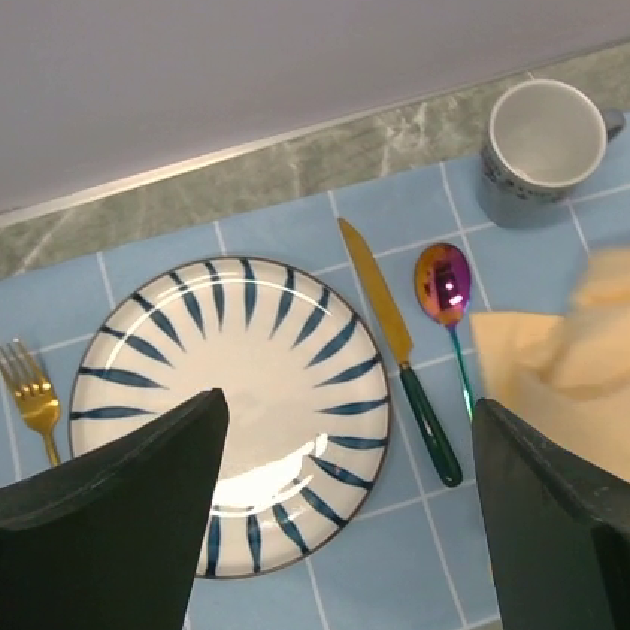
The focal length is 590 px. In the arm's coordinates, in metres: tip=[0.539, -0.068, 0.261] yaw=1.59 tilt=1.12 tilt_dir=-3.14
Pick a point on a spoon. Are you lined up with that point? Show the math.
Spoon: pixel (447, 287)
Where the gripper would land if it went straight down: (352, 454)
Error right in the image: about 0.061 m
Error up in the image: about 0.109 m
Image right, in the arm's axes = (cos(yaw), sin(yaw)) = (cos(1.59), sin(1.59)) = (-0.019, 1.000)
Image up, in the arm's axes = (-sin(yaw), cos(yaw)) = (-1.000, -0.019)
Move = error right * image right + error up * image up = 0.061 * (-0.019, 1.000) + 0.109 * (-1.000, -0.019) = (-0.110, 0.059) m
Goal = tip + move = (0.539, -0.068) + (-0.110, 0.059) = (0.429, -0.009) m
Distance to move = sqrt((-0.110)^2 + 0.059^2) = 0.125 m
Lined up (within 0.02 m)? 0.125 >= 0.02, so no
